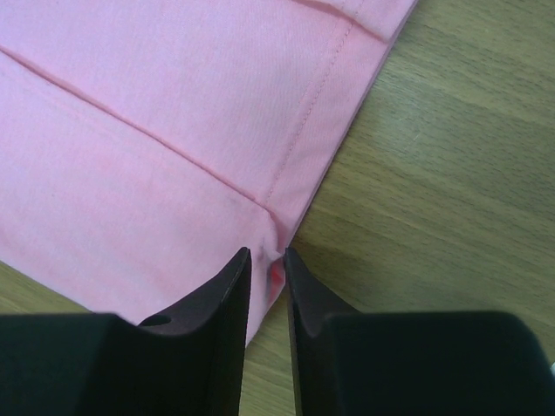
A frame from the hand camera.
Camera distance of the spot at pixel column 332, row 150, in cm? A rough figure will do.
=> I'd estimate 15 cm.
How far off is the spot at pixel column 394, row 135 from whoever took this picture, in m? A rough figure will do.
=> The camera is 0.15 m from the spot at pixel column 394, row 135.
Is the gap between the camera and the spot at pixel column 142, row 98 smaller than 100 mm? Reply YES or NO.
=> NO
